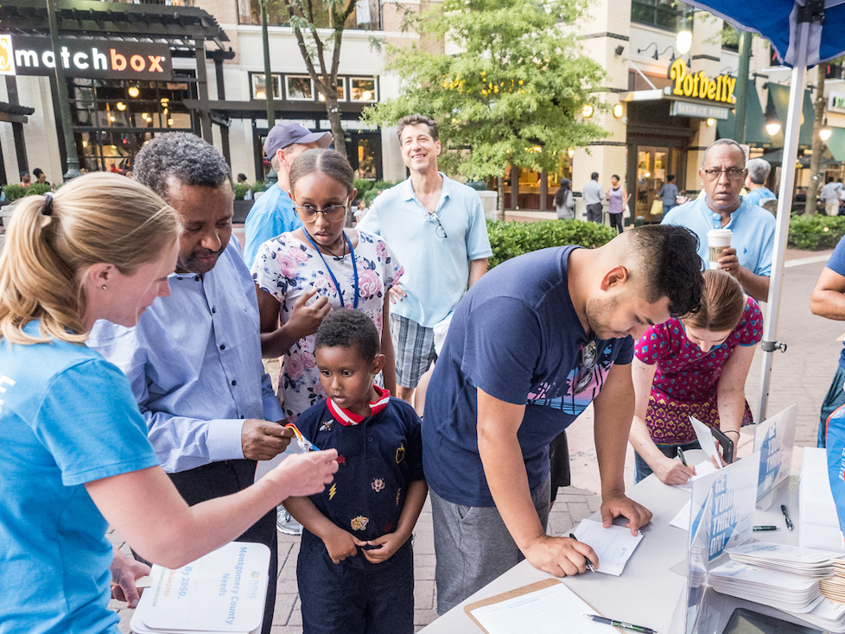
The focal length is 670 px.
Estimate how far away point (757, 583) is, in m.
1.662
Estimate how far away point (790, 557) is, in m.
1.695
